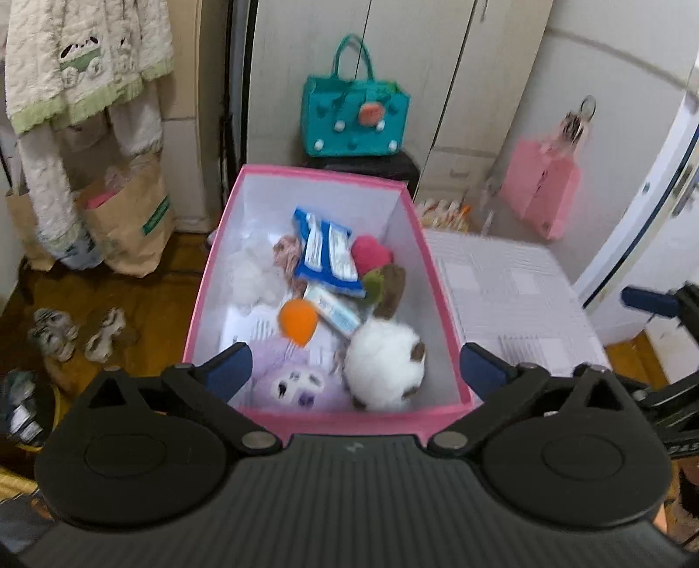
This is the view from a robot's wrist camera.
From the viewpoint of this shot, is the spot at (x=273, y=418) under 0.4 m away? yes
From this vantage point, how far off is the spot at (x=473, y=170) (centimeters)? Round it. 127 cm
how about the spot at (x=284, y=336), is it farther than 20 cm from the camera yes
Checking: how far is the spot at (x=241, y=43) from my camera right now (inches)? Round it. 35 in
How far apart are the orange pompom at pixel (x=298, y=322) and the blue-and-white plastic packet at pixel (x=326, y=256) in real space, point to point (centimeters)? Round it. 9 cm
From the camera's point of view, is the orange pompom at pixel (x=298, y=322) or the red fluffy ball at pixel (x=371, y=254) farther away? the red fluffy ball
